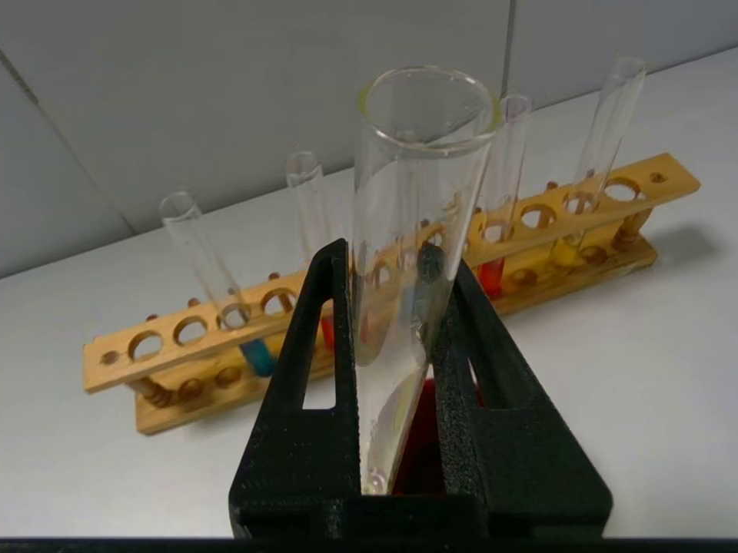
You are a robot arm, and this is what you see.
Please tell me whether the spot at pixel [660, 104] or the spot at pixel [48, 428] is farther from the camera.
the spot at pixel [660, 104]
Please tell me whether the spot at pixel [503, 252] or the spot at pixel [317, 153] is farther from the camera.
the spot at pixel [317, 153]
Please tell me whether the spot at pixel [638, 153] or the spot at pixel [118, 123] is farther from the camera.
the spot at pixel [638, 153]
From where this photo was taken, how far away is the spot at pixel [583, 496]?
approx. 6.8 cm
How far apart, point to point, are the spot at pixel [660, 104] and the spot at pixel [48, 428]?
approx. 64.3 cm
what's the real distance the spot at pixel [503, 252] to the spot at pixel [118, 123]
approx. 33.6 cm
